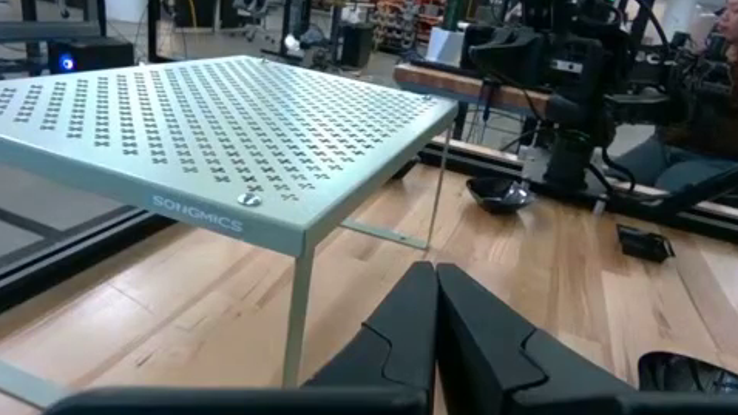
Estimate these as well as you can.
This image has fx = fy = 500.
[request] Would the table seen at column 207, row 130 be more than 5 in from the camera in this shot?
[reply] Yes.
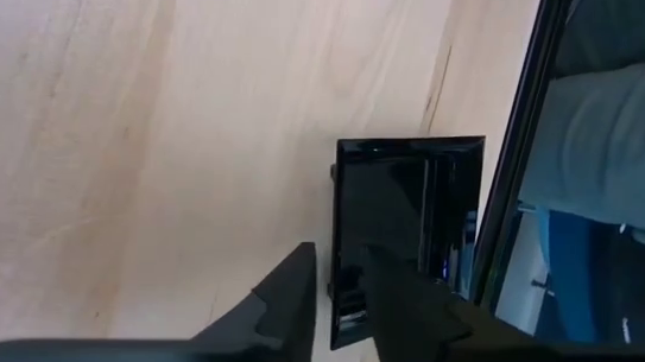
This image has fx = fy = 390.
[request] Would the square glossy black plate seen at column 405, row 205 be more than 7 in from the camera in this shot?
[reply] No.
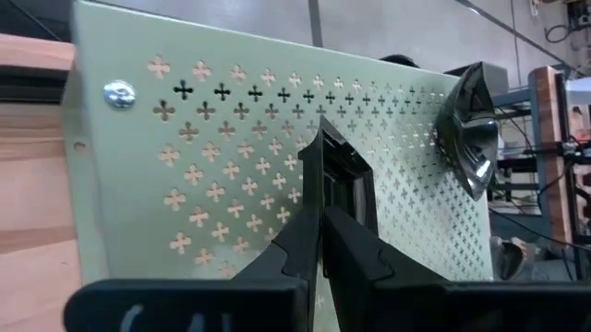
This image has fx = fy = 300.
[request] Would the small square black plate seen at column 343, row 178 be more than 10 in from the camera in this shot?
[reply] No.
